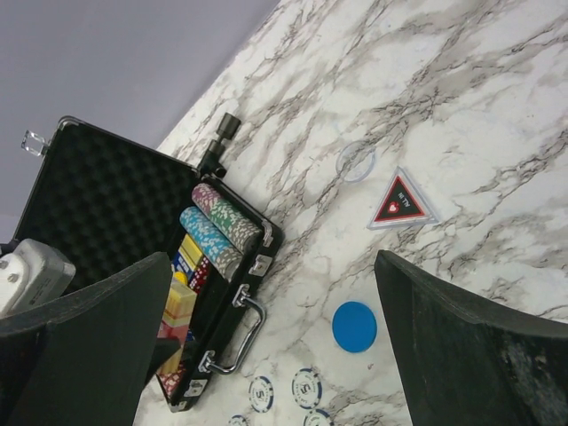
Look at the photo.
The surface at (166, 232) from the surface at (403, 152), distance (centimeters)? 41.1 cm
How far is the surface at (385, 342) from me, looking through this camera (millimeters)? 329 mm
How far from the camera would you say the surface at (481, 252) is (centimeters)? 29.2 cm
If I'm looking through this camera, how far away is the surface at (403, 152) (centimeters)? 36.7 cm
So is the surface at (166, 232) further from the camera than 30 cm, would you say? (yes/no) Yes
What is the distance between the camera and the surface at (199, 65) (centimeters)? 69.6 cm
